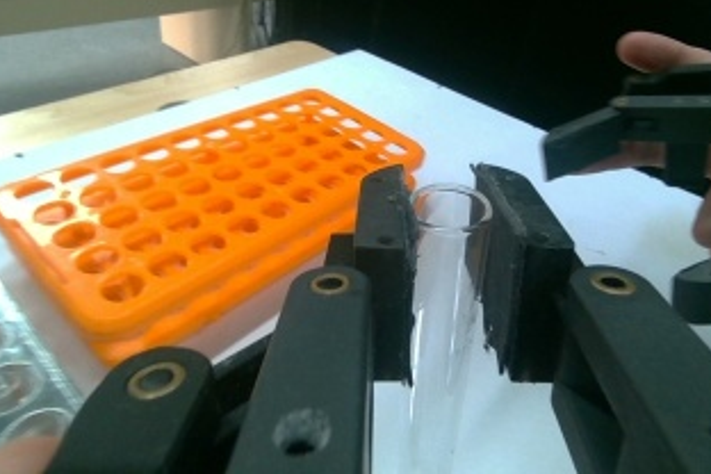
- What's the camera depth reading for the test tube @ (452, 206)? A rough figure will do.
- 100 millimeters
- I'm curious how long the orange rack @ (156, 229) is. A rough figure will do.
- 237 millimeters
